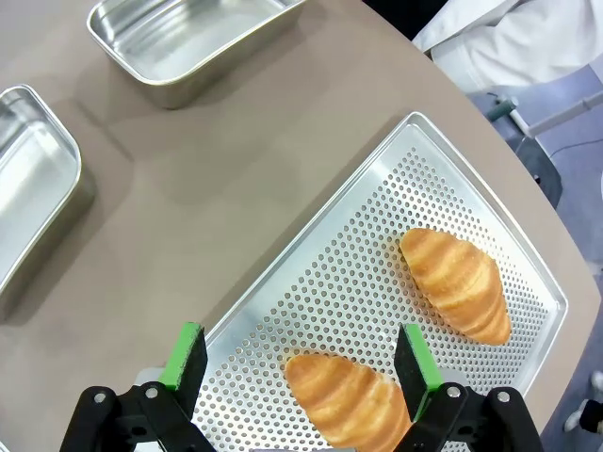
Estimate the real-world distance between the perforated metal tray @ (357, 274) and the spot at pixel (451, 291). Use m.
~0.078 meters

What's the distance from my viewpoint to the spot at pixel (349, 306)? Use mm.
~271 millimeters

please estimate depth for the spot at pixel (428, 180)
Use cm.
~30.4 centimeters

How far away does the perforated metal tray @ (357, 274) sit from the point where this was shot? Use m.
~0.276 meters

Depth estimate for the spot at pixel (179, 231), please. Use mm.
~251 millimeters

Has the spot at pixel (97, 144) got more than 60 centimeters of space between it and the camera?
nope

